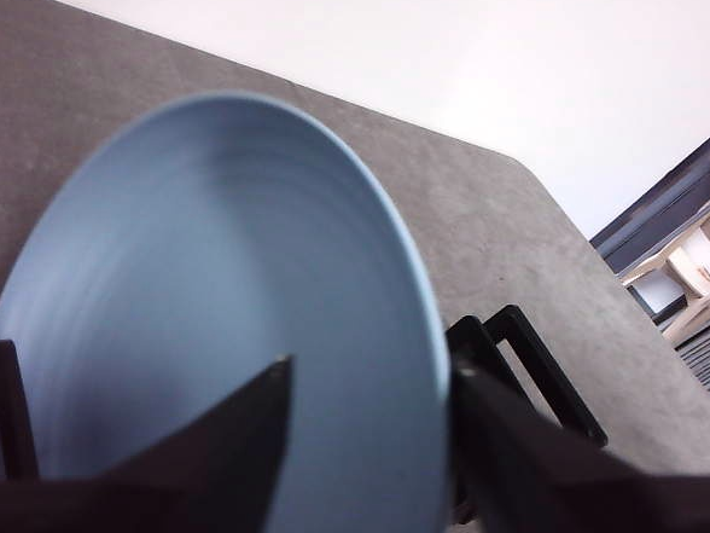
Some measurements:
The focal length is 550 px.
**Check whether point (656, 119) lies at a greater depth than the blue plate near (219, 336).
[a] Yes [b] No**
a

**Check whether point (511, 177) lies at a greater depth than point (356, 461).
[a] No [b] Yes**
b

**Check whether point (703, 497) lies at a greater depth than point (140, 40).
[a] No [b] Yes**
a

